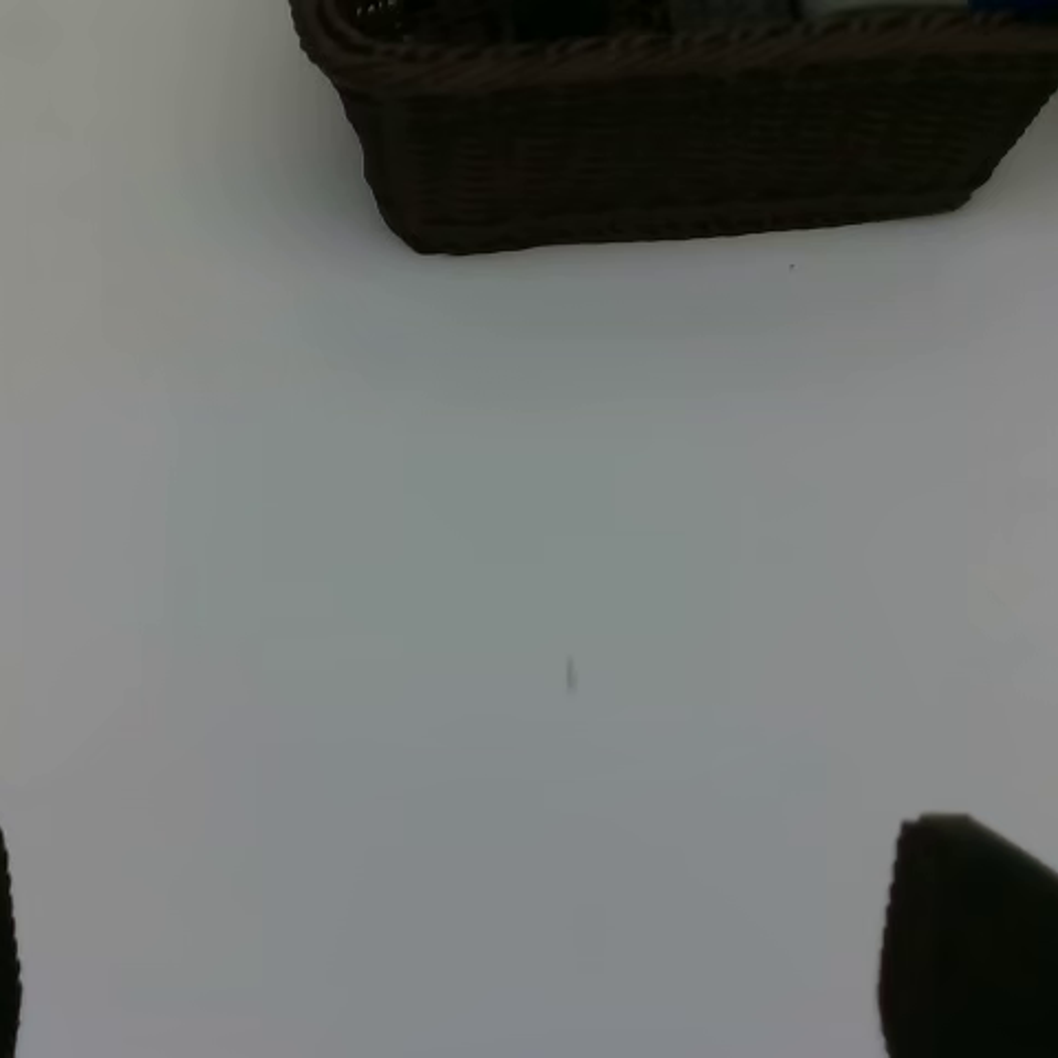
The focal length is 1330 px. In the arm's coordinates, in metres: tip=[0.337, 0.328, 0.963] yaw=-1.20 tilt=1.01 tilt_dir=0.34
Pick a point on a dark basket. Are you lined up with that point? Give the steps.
Dark basket: at (668, 157)
Where the gripper would land if it went straight down: below the image
Offset right in the image ≈ 0.101 m
Offset up in the image ≈ 0.340 m
Image right, in the arm's axes = (cos(yaw), sin(yaw)) = (cos(-1.20), sin(-1.20)) = (0.362, -0.932)
Image up, in the arm's axes = (-sin(yaw), cos(yaw)) = (0.932, 0.362)
Move = offset right × image right + offset up × image up = 0.101 × (0.362, -0.932) + 0.340 × (0.932, 0.362) = (0.353, 0.029) m
New position = tip + move = (0.337, 0.328) + (0.353, 0.029) = (0.690, 0.357) m
Length of the move = √(0.353² + 0.029²) = 0.354 m
Lined up (within 0.02 m)? 0.354 ≥ 0.02, so no
